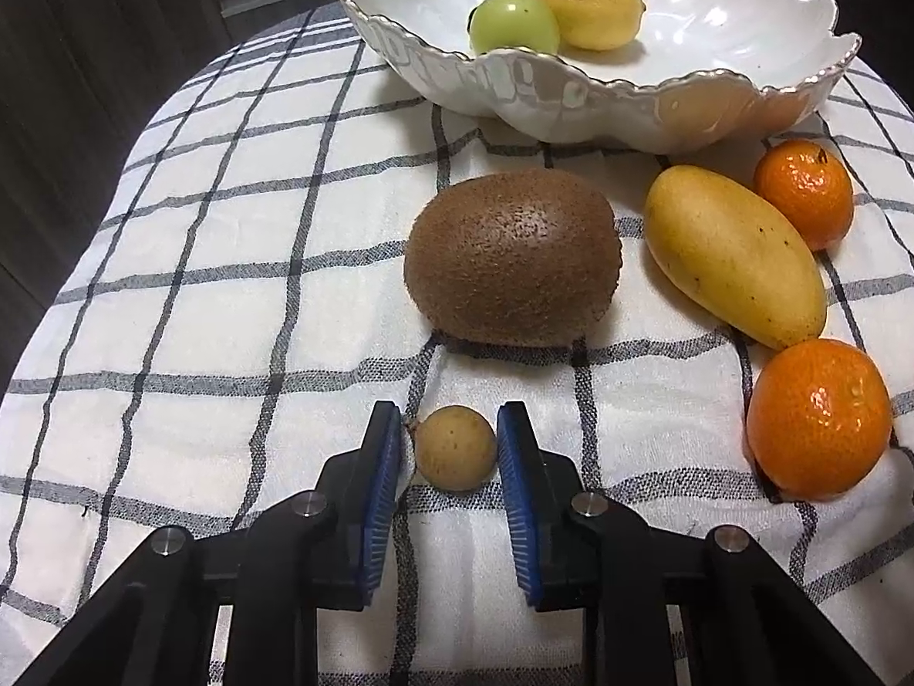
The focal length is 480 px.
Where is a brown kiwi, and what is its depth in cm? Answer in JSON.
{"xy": [514, 256], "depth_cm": 11.9}
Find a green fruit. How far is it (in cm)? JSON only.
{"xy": [514, 21], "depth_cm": 20.9}
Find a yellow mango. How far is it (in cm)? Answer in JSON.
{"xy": [732, 252], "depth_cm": 12.7}
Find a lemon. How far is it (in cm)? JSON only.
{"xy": [591, 5], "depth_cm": 21.2}
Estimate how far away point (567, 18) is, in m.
0.223
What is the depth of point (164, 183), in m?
0.238
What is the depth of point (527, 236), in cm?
12.0
